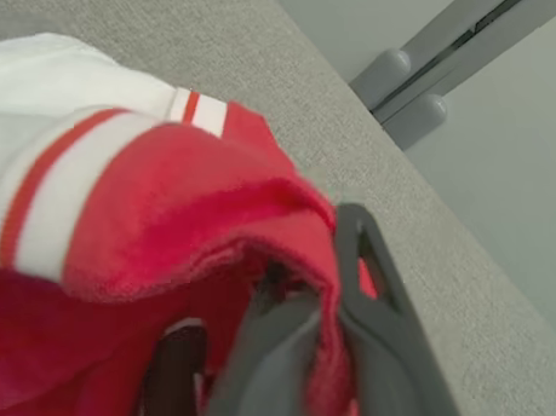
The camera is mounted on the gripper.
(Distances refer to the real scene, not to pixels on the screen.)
- What distance is there between the spot at (417, 53) and the spot at (7, 32)?
- 21.5 in
- the depth at the spot at (357, 311)?
- 3.1 in
- What depth does the camera see the spot at (7, 32) at?
- 8.7 in
- Which is farther from the spot the photo was taken from, the spot at (284, 96) or the spot at (417, 53)?
- the spot at (417, 53)
- Give me the depth of the spot at (19, 87).
- 7.3 in
- I'd like to know which is nearer the camera: the spot at (310, 58) or the spot at (195, 75).
- the spot at (195, 75)
- I want to know how far the spot at (19, 87) is from the spot at (195, 75).
- 3.9 in
